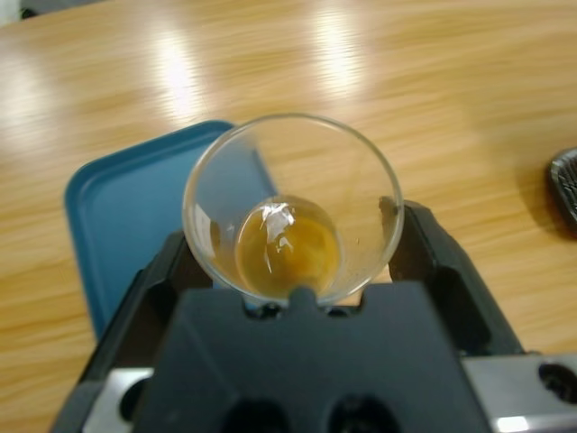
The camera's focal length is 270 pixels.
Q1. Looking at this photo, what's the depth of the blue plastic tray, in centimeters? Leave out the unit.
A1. 23.5

